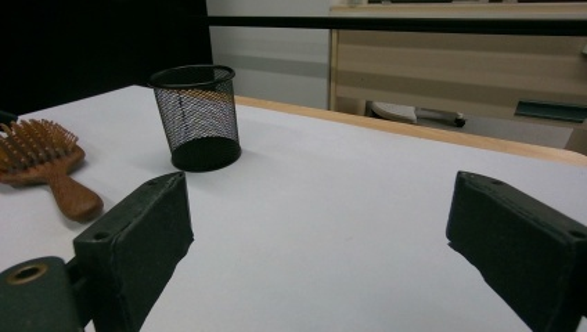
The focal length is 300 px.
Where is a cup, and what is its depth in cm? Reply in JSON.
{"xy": [197, 118], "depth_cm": 30.4}
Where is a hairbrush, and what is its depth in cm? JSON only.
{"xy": [40, 158], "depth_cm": 32.5}
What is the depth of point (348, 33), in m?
1.388
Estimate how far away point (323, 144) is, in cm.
38.8
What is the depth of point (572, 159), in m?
0.371
